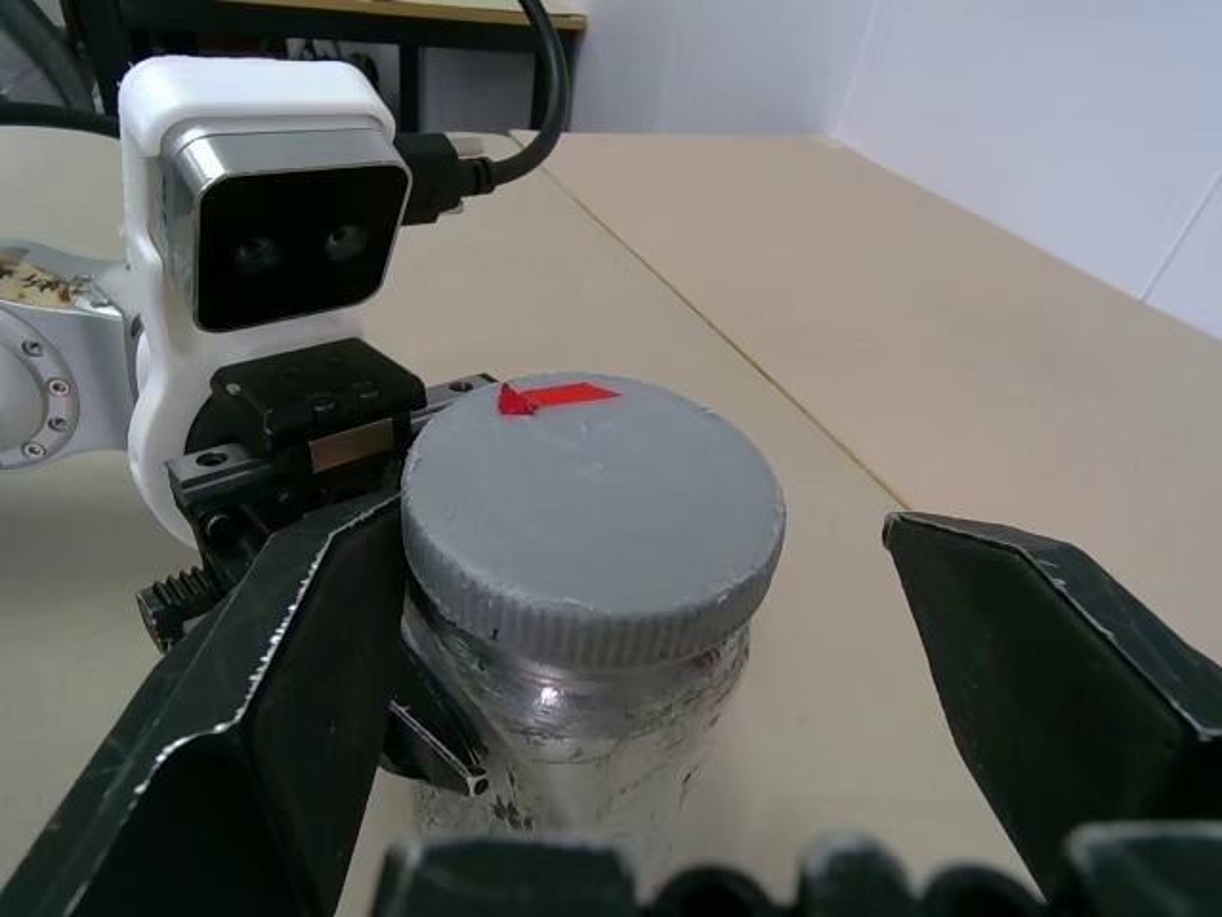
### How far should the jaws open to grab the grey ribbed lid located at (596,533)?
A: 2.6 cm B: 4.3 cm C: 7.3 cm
B

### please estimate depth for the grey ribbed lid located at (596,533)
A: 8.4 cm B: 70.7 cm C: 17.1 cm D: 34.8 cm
A

